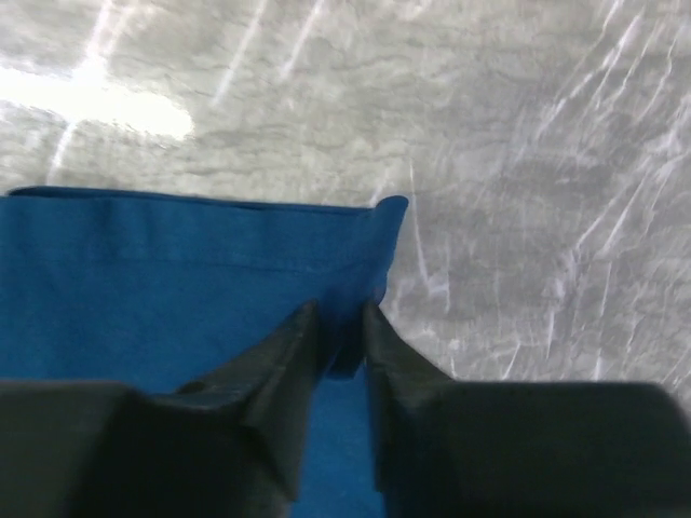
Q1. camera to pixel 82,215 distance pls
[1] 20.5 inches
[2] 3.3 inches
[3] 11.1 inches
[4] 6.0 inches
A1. 4

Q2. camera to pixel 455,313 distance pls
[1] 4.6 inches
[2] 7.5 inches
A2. 2

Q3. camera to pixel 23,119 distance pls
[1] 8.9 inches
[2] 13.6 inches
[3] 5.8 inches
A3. 3

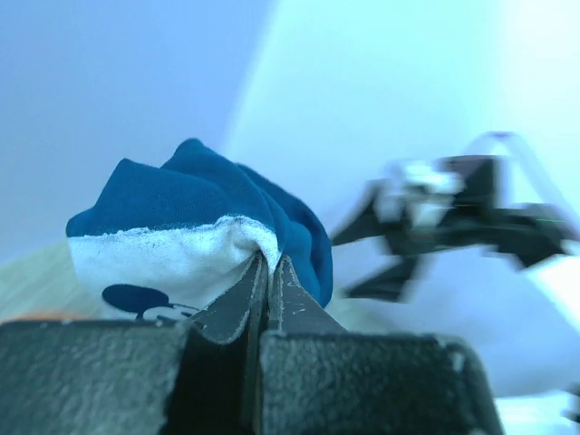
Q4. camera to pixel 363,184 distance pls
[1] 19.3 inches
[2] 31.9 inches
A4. 2

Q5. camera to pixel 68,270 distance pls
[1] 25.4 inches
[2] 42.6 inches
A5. 1

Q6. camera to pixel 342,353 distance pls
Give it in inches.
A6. 1.3 inches.

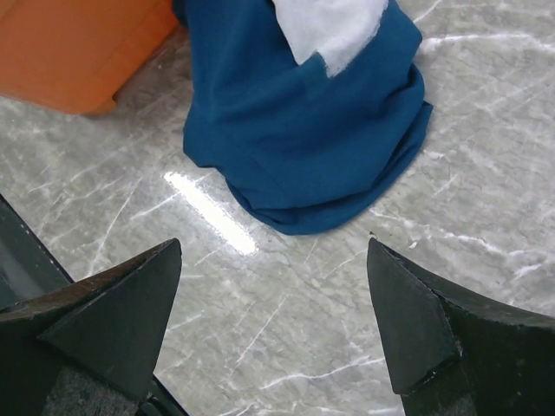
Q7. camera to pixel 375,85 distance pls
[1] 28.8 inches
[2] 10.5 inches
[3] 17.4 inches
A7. 2

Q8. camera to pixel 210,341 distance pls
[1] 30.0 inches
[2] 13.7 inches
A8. 2

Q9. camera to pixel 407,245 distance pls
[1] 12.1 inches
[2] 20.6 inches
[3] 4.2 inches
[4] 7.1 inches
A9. 1

